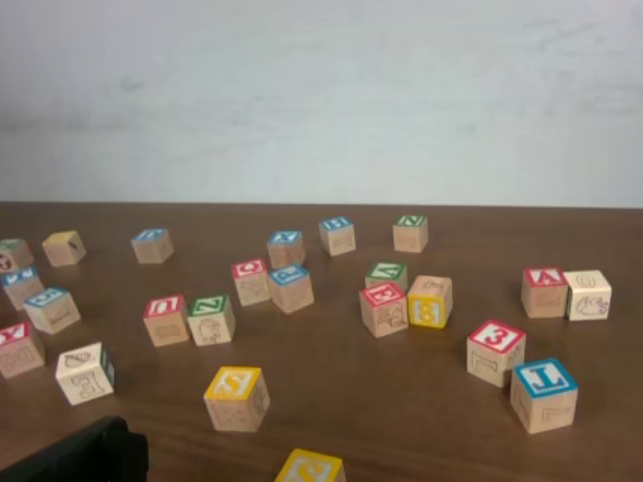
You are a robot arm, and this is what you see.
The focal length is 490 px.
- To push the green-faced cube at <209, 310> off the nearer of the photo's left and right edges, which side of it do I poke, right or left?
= right
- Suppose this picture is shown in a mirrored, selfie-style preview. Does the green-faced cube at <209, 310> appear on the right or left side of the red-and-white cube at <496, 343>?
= right
